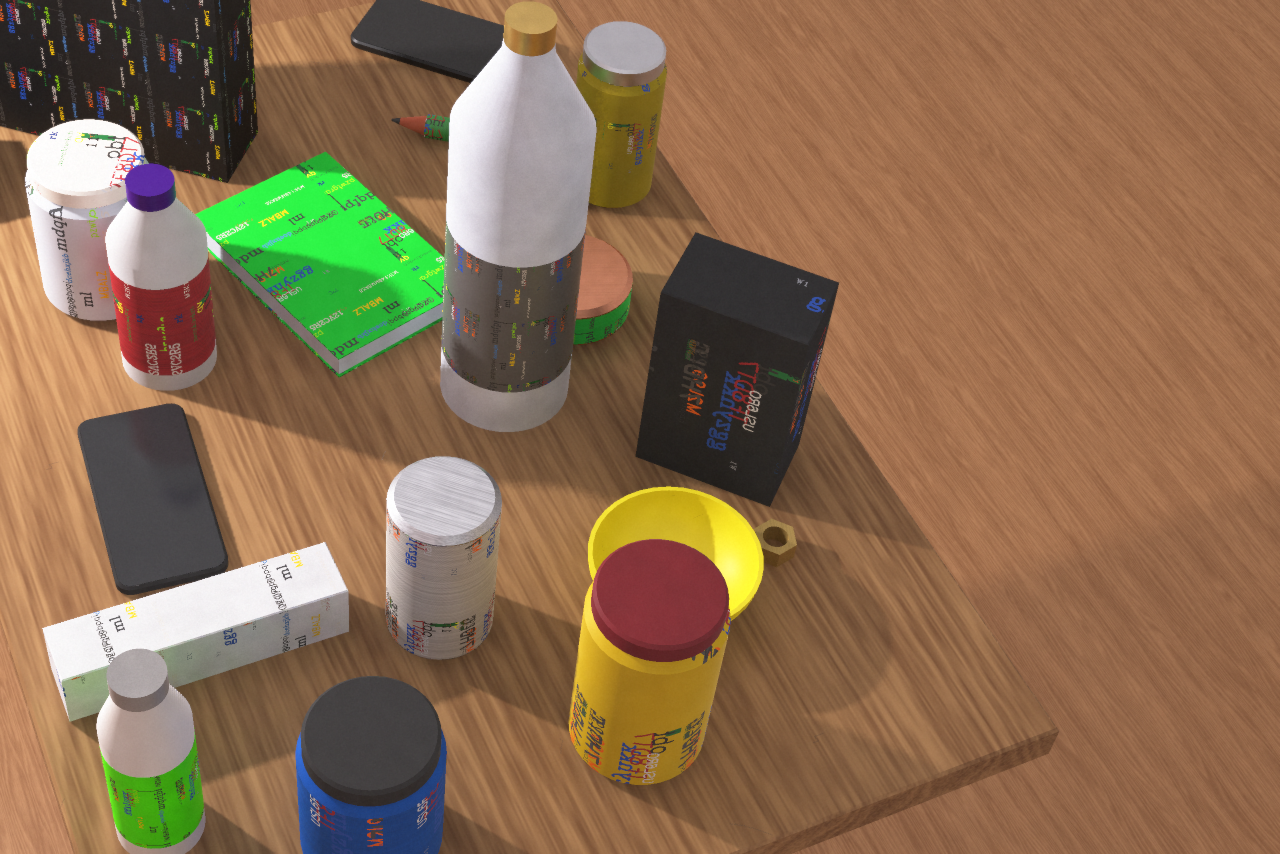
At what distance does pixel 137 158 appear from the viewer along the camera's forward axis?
4.249 feet

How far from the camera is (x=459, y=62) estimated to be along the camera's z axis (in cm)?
156.8

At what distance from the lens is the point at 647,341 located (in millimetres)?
1399

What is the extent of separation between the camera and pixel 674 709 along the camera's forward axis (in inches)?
43.25

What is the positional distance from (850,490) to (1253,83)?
2.08m

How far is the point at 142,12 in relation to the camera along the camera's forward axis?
136.1 cm

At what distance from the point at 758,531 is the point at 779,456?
5.1 cm

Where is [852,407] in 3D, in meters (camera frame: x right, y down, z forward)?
(0.278, -0.026, 2.591)

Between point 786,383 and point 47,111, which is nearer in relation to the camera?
point 786,383

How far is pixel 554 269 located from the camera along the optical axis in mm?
1227

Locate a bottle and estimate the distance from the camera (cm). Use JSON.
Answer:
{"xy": [161, 284], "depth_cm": 125.0}

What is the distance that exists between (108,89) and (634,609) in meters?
0.62

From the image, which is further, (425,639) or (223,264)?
(223,264)

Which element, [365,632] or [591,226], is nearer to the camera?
[365,632]

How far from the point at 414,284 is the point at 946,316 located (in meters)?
1.46

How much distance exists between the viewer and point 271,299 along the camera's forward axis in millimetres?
1374

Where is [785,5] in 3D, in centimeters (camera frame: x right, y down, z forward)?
(23.2, -67.1, 314.8)

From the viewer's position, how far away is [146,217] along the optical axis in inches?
48.39

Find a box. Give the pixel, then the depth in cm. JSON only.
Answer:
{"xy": [203, 625], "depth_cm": 115.3}
